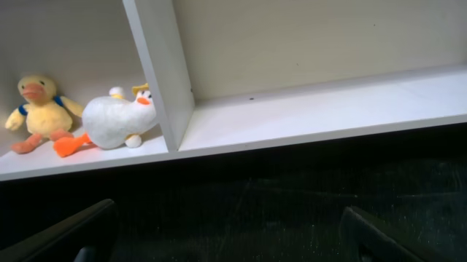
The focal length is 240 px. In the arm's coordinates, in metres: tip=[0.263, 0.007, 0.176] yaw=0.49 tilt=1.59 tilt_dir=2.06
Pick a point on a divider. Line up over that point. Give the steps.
Divider: pixel (149, 13)
Going straight down, the gripper lands: below the picture
Error right in the picture ≈ -0.087 m
Error up in the picture ≈ 0.236 m
Picture right, in the arm's axes = (cos(yaw), sin(yaw)) = (cos(0.49), sin(0.49)) = (0.882, 0.471)
Picture up, in the arm's axes = (-sin(yaw), cos(yaw)) = (-0.471, 0.882)
Move = error right * picture right + error up * picture up = -0.087 * (0.882, 0.471) + 0.236 * (-0.471, 0.882) = (-0.188, 0.167) m
New position = tip + move = (0.263, 0.007) + (-0.188, 0.167) = (0.075, 0.174) m
Length of the move = sqrt((-0.188)^2 + 0.167^2) = 0.251 m
Lined up already (within 0.02 m)? 0.251 >= 0.02, so no
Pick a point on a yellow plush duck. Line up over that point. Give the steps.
Yellow plush duck: pixel (49, 121)
Going straight down, the gripper lands: below the picture
Error right in the picture ≈ -0.327 m
Error up in the picture ≈ 0.284 m
Picture right, in the arm's axes = (cos(yaw), sin(yaw)) = (cos(0.49), sin(0.49)) = (0.882, 0.471)
Picture up, in the arm's axes = (-sin(yaw), cos(yaw)) = (-0.471, 0.882)
Move = error right * picture right + error up * picture up = -0.327 * (0.882, 0.471) + 0.284 * (-0.471, 0.882) = (-0.422, 0.096) m
New position = tip + move = (0.263, 0.007) + (-0.422, 0.096) = (-0.159, 0.103) m
Length of the move = sqrt((-0.422)^2 + 0.096^2) = 0.433 m
Lined up already (within 0.02 m)? 0.433 >= 0.02, so no
